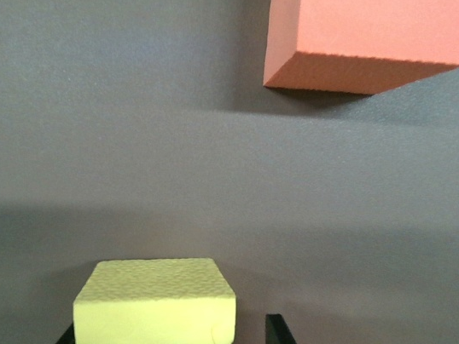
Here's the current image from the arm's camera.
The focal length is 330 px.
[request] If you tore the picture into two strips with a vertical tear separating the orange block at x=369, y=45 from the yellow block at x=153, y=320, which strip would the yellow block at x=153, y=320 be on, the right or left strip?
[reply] Left.
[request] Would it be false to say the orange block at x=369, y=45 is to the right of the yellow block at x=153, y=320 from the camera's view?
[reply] No.
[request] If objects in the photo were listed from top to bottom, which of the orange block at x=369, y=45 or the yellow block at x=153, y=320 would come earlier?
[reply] The orange block.
